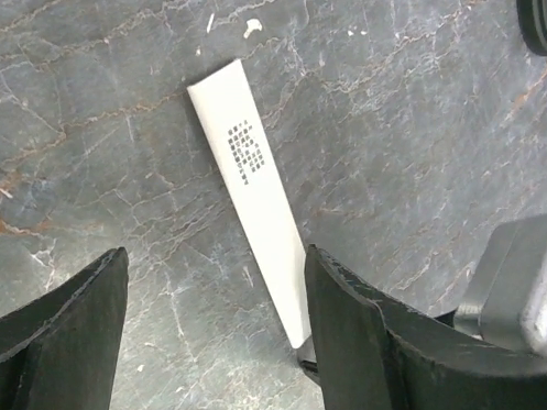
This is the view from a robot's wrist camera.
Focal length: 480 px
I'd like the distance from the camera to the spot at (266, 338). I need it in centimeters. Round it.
Looks like 25cm.
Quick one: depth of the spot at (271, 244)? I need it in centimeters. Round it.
Roughly 24cm from the viewpoint.
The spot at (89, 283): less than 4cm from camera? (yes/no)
no
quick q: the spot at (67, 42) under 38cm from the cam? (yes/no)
yes
